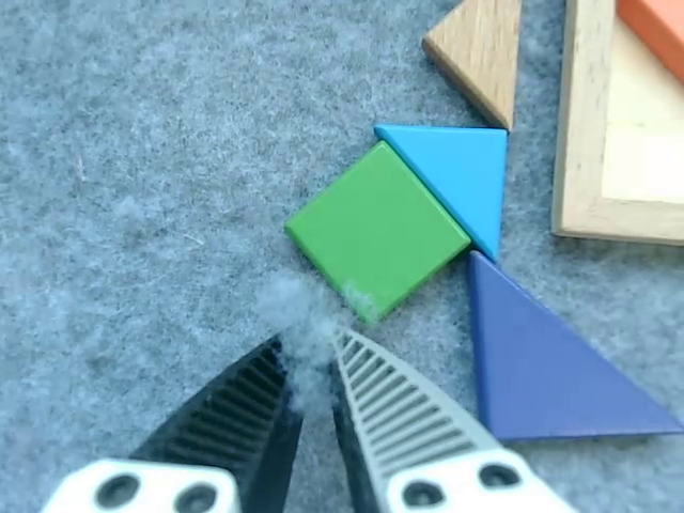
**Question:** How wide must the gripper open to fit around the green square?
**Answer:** About 3.3 cm

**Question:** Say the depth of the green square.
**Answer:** About 12.1 cm

